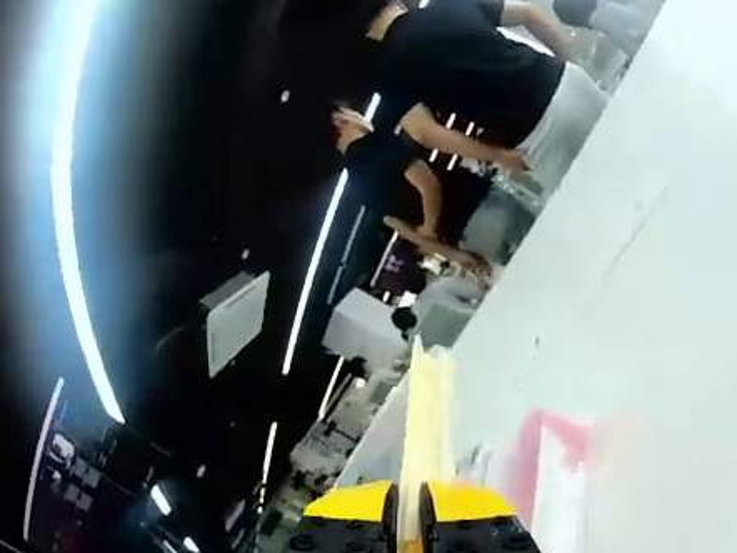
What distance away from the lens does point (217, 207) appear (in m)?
2.736

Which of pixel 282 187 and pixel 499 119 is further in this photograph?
pixel 282 187

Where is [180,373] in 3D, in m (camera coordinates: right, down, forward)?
(-1.927, 0.911, 3.121)

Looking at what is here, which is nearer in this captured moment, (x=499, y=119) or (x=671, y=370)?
(x=671, y=370)

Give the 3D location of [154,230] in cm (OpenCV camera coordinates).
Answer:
(-157.1, -38.3, 223.7)

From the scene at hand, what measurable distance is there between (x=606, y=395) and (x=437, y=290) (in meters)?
2.379

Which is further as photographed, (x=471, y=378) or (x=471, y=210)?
(x=471, y=210)

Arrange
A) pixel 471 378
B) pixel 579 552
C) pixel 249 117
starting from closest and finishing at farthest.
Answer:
pixel 579 552
pixel 471 378
pixel 249 117

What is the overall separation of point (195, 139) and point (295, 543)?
2.666 m

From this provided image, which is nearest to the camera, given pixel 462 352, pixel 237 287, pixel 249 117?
pixel 462 352

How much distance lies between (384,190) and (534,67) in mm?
745

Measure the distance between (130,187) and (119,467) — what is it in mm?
1888

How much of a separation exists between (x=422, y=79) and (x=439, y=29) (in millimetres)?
182

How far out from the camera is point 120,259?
80.49 inches

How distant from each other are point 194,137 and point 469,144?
6.624 feet

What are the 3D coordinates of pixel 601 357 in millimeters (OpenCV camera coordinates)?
(184, 60, 231)

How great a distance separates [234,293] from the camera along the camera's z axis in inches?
126.33

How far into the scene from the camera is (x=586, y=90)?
0.800m

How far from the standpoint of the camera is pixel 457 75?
90.3 cm

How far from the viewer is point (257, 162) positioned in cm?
288.5

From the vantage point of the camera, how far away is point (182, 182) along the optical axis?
2279mm

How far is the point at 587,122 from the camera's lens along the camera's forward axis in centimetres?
82.0

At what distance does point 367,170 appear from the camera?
1373 mm
